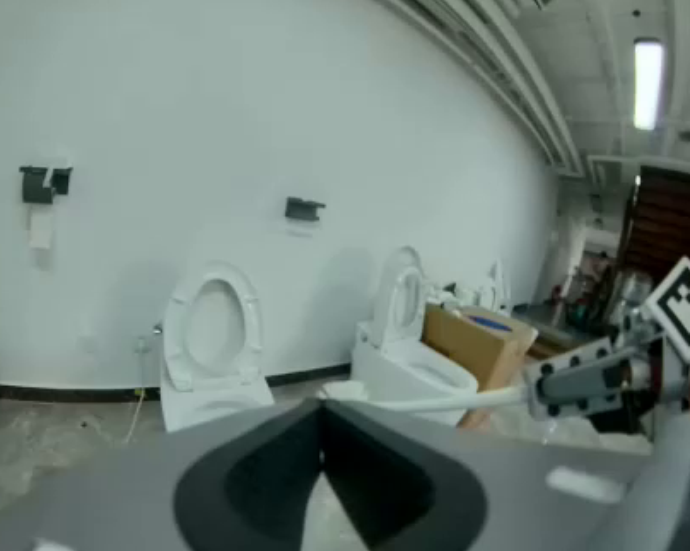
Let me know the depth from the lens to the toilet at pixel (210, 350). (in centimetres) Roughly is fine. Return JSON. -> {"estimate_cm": 85}
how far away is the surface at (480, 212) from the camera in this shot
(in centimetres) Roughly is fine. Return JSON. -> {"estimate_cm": 234}
